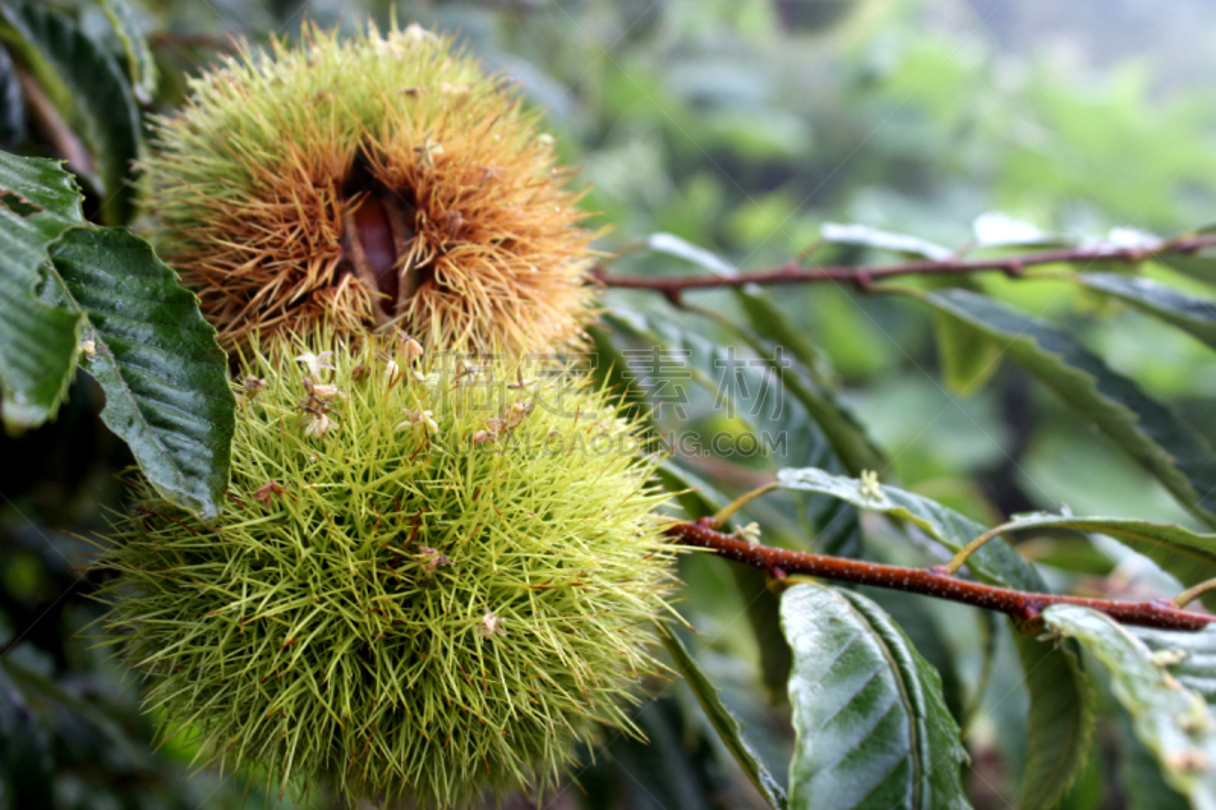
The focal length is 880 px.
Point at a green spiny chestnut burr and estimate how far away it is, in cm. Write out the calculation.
Position in the image: (400, 573)
Opposite edges: (113, 628), (660, 528)
Apparent size = sqrt((660 - 113)^2 + (628 - 528)^2) = 556 px
True size: about 7.4 cm
Distance = focal length * true size / apparent size = 880 * 7.4 / 556 = 11.7 cm
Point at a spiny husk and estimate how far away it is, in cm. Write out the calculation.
Position in the image: (353, 157)
Opposite edges: (152, 148), (587, 242)
Apparent size = sqrt((587 - 152)^2 + (242 - 148)^2) = 445 px
True size: about 7.2 cm
Distance = focal length * true size / apparent size = 880 * 7.2 / 445 = 14.2 cm
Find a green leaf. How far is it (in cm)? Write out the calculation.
Position in the image: (1038, 661)
Opposite edges: (820, 470), (1087, 756)
Apparent size = sqrt((1087 - 820)^2 + (756 - 470)^2) = 391 px
True size: about 6.7 cm
Distance = focal length * true size / apparent size = 880 * 6.7 / 391 = 15.1 cm
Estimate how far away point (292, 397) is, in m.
0.118
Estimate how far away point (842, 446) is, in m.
0.202
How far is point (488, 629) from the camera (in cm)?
11.1
